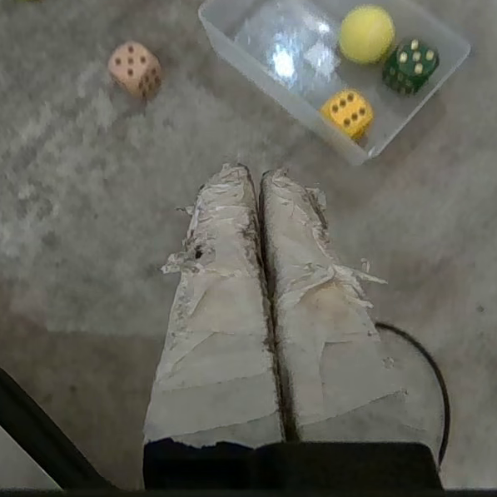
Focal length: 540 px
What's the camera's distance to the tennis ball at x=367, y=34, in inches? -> 24.7 in
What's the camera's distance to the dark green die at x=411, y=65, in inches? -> 24.5 in
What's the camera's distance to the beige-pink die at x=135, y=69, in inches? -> 25.4 in
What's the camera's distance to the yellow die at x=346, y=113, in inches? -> 24.2 in
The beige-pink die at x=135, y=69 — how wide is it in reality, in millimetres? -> 67 mm
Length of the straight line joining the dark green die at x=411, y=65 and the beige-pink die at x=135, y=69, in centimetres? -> 32.6 cm
